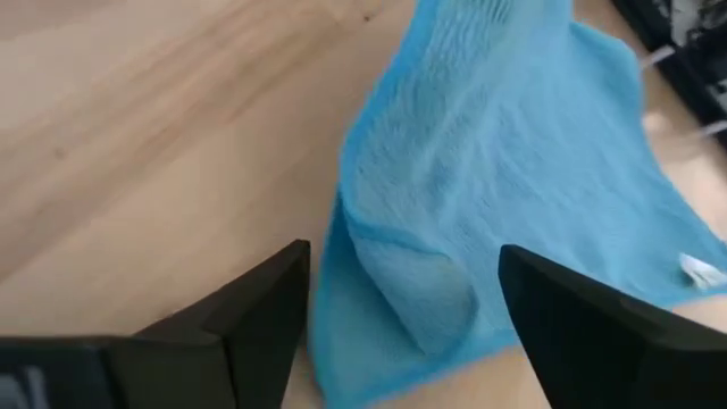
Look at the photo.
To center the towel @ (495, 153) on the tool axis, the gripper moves 4.9 centimetres to the right and 1.8 centimetres up.
